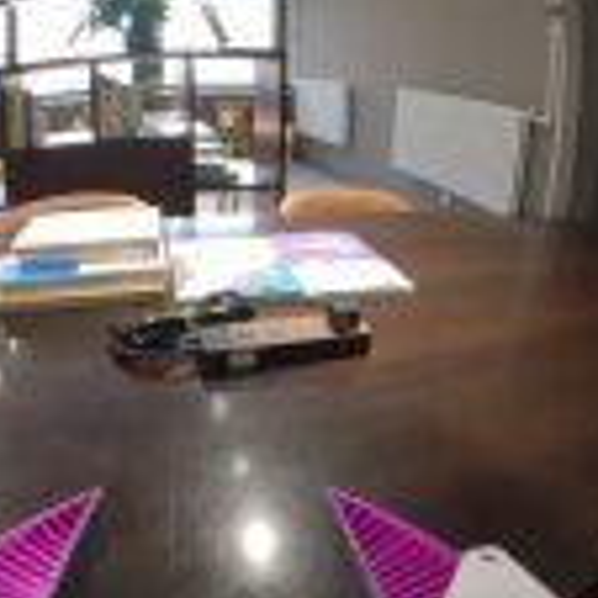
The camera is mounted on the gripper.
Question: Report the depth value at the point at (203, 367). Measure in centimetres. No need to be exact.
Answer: approx. 53 cm

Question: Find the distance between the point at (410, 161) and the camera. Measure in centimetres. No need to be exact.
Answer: approx. 383 cm

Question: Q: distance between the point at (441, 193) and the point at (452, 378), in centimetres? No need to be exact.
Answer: approx. 339 cm

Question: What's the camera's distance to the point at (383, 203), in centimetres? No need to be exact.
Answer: approx. 129 cm

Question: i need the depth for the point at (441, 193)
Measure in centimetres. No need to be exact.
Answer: approx. 365 cm

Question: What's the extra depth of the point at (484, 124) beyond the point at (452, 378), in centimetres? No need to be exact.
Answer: approx. 234 cm

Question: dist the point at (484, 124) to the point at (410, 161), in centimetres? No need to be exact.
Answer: approx. 100 cm

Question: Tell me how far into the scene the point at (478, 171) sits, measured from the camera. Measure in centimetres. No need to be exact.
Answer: approx. 307 cm

